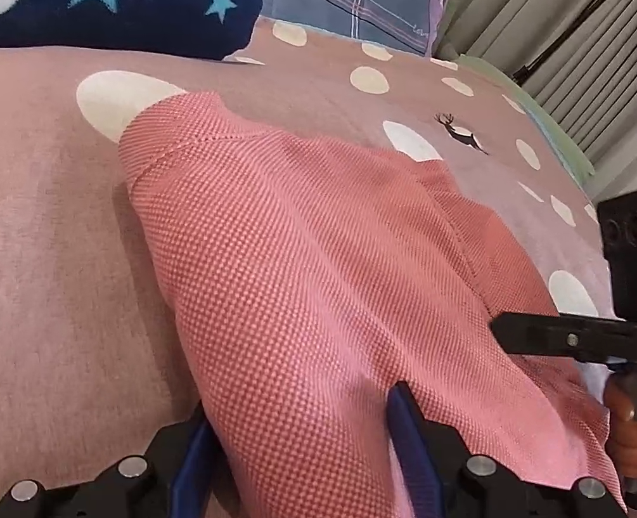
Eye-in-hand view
How far from the camera would you say the spot at pixel (x=471, y=307) is? Measure in meters.
about 0.165 m
What's the depth to the spot at pixel (x=41, y=321)? Measure in meters.
about 0.083 m
Which of the spot at pixel (x=504, y=485) and the spot at pixel (x=386, y=123) is at the greater distance from the camera?
the spot at pixel (x=386, y=123)
Is the spot at pixel (x=220, y=347) less than 0.062 m from the camera?
nope
Can you estimate how far the spot at pixel (x=504, y=485) is from the spot at pixel (x=215, y=484)? Measure in meters.
about 0.070 m
depth from camera for the spot at pixel (x=36, y=120)
Measure in meters.
about 0.120 m
